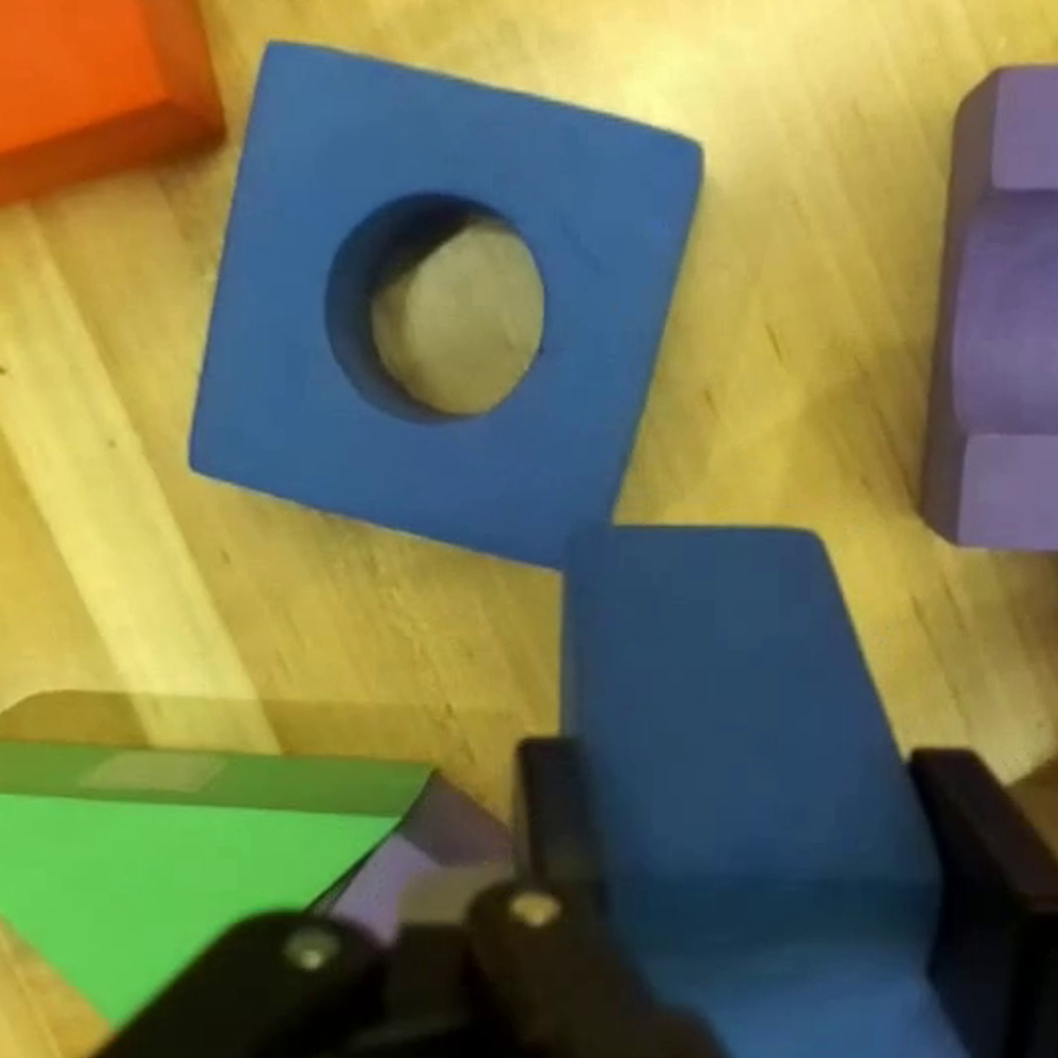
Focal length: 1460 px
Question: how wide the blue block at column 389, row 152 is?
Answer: 7.5 centimetres

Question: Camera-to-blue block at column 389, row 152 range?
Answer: 24.2 centimetres

